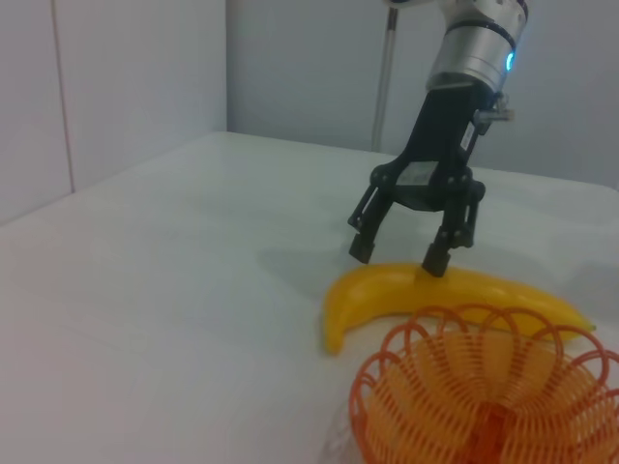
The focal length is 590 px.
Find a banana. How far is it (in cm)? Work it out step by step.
Pixel: (435, 290)
Opposite edges: (322, 312), (545, 292)
Apparent size = √((545 - 322)² + (312 - 292)²) = 224 px
Real size ≈ 16.1 cm
Distance = focal length · real size / apparent size = 590 · 16.1 / 224 = 42.4 cm
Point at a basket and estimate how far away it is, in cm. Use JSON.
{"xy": [484, 396], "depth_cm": 32.6}
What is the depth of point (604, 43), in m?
0.742
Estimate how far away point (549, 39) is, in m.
0.757
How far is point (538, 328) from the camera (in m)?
0.365
